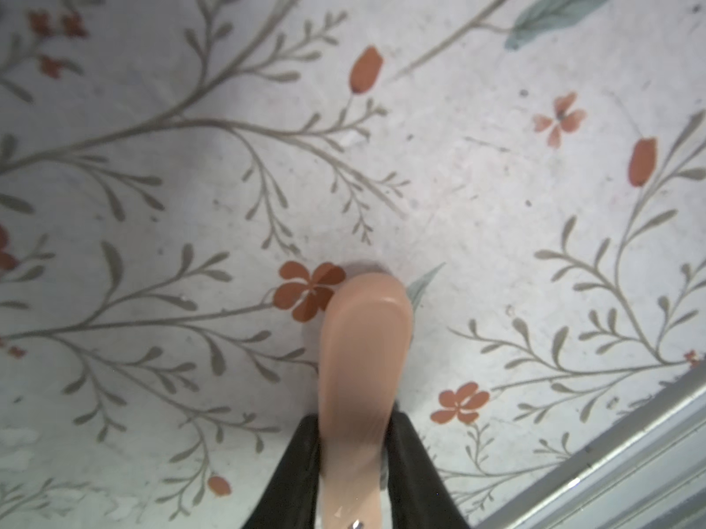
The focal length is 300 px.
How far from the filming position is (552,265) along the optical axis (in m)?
0.08

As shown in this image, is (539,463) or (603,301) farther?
(539,463)

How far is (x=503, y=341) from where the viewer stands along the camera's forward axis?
0.09 m

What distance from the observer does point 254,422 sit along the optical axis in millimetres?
96

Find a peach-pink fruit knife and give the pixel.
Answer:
(365,347)

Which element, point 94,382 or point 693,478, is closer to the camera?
point 94,382

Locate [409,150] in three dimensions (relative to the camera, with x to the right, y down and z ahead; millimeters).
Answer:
(13, -24, 67)

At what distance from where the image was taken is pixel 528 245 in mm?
79

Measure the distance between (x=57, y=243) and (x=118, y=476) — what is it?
7.8 cm

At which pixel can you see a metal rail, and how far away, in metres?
(690, 449), 0.115 metres

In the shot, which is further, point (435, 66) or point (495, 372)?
point (495, 372)

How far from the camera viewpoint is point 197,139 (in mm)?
64

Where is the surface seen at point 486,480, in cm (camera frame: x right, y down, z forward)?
(5.2, 7.9, 11.5)

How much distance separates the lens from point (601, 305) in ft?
0.29

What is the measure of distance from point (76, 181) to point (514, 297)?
11.1cm

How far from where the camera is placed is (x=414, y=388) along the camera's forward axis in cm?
9.4

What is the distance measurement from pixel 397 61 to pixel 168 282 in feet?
0.24

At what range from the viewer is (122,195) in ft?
0.22

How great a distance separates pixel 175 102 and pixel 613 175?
4.05 inches
